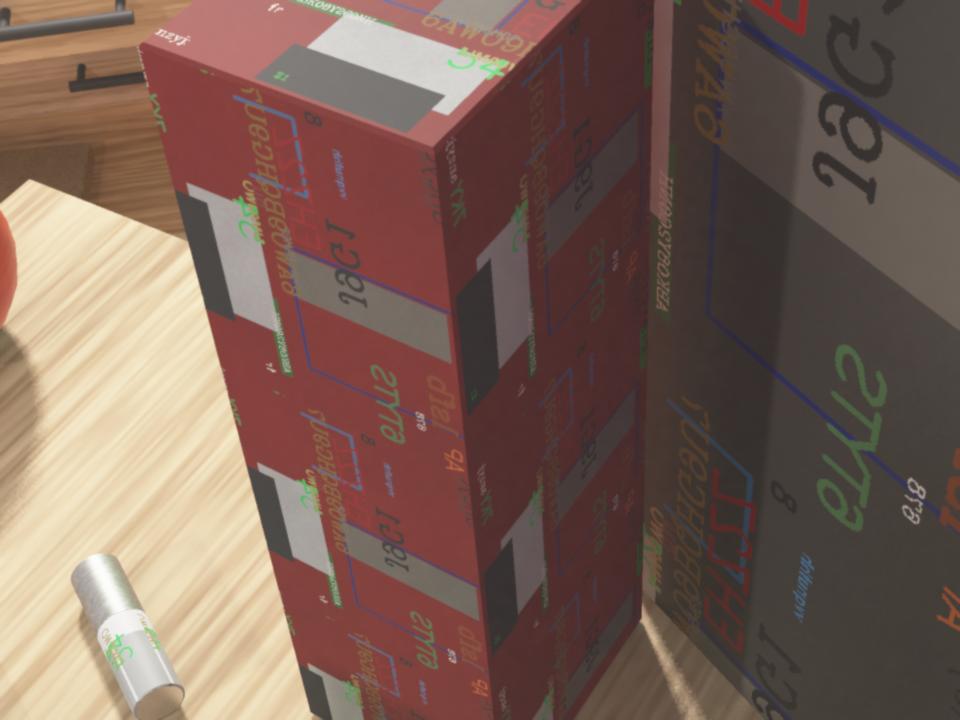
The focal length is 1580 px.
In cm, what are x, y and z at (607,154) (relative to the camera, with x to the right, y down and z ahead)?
(2.4, -3.8, 29.6)

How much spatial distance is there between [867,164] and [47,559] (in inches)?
11.17

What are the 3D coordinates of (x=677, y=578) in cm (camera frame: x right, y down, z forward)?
(5.1, 5.7, 41.3)

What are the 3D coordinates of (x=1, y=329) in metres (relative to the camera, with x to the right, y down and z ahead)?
(-0.159, -0.010, 0.526)

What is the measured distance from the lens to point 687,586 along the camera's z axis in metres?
0.409

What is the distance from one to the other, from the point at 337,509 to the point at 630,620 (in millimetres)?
119

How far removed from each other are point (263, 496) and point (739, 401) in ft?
0.348

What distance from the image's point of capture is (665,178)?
0.326 metres

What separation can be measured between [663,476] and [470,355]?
0.419ft

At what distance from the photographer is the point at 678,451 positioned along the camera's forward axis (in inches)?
14.90

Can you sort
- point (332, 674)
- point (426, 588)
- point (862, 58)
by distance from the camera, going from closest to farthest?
1. point (862, 58)
2. point (426, 588)
3. point (332, 674)

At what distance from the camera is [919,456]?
0.293 meters

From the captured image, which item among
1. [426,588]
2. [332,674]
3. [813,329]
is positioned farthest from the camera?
[332,674]

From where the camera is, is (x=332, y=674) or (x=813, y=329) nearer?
(x=813, y=329)

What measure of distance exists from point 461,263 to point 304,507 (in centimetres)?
9.9

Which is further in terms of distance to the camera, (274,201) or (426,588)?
(426,588)

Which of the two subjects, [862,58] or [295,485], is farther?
[295,485]

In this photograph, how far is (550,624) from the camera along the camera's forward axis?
36.6 cm

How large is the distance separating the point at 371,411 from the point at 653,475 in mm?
118

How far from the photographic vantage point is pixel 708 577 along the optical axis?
396 millimetres

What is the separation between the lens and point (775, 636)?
379 millimetres

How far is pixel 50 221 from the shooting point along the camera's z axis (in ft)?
1.846

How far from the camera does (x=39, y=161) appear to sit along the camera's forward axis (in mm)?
1593
